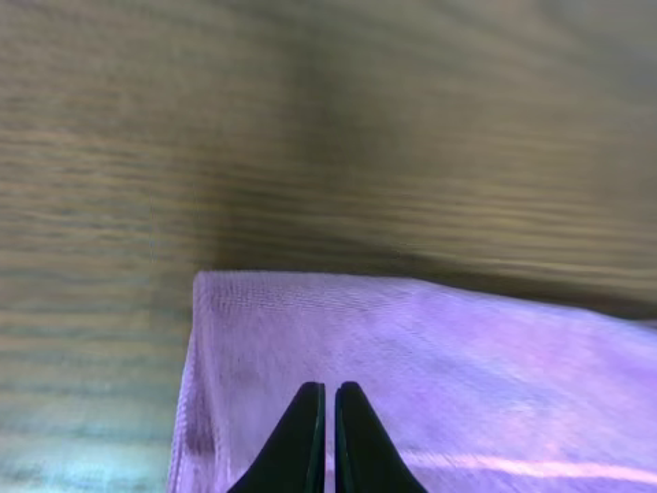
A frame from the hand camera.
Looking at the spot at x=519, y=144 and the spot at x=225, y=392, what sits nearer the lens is the spot at x=225, y=392.
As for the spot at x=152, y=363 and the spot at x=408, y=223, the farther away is the spot at x=408, y=223.
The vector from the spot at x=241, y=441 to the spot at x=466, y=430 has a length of ten centimetres.
